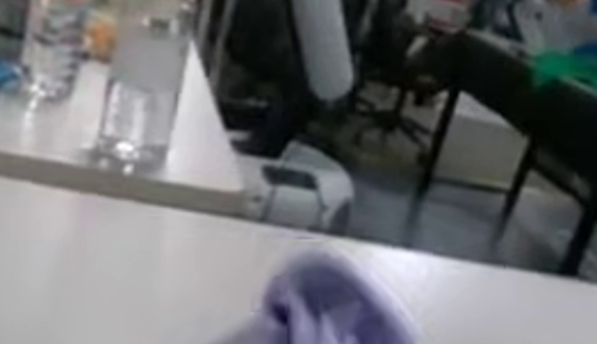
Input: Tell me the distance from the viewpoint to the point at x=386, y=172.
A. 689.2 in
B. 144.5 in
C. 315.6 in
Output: B. 144.5 in
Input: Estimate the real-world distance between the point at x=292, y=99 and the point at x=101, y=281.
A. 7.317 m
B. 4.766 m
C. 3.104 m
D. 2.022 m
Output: D. 2.022 m
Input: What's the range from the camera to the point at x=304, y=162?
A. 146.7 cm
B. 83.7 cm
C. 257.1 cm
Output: C. 257.1 cm
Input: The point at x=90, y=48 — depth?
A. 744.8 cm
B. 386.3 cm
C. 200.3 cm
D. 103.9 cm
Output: D. 103.9 cm
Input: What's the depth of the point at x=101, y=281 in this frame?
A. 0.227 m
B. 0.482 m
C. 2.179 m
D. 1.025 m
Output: B. 0.482 m
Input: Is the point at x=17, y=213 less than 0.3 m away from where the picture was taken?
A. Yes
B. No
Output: B. No
